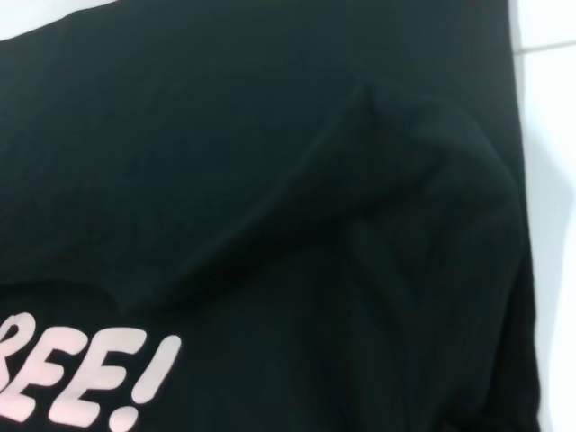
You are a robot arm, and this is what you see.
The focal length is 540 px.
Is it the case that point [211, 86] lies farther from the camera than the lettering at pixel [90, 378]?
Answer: yes
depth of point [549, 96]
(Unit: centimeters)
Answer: I'd estimate 27.9 centimeters.
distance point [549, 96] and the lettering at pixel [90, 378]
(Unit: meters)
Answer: 0.276 meters or so.
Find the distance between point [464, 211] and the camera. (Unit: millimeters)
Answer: Roughly 251 millimeters from the viewpoint.
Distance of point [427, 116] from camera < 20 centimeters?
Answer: no
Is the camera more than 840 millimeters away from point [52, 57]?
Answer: no
